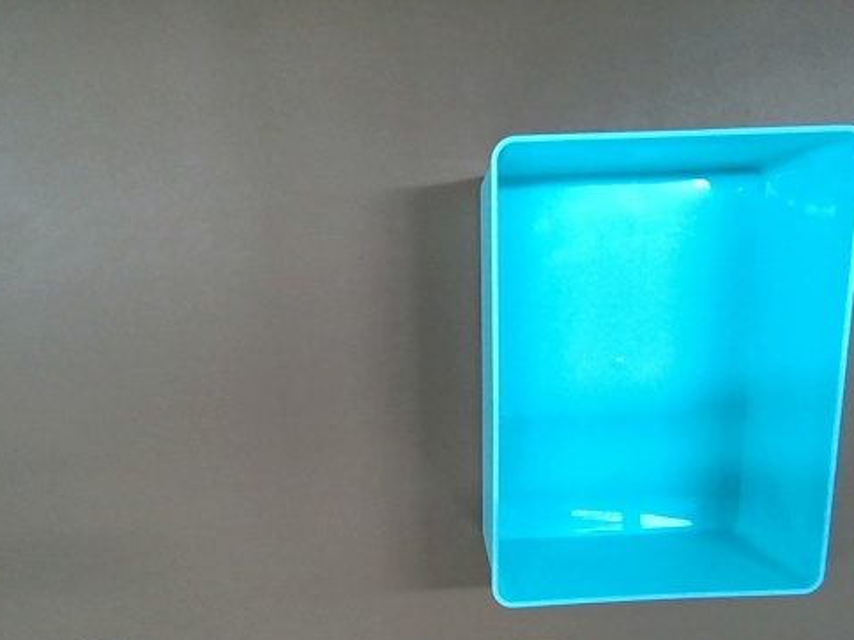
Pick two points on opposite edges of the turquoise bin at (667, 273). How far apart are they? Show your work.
Actual span ≈ 31.4 cm
Edge pixels: (674, 130), (677, 597)
Apparent span = sqrt((677 - 674)^2 + (597 - 130)^2) = 467 px
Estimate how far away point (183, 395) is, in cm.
55.5
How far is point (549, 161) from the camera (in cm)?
47.7
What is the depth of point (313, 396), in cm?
55.7
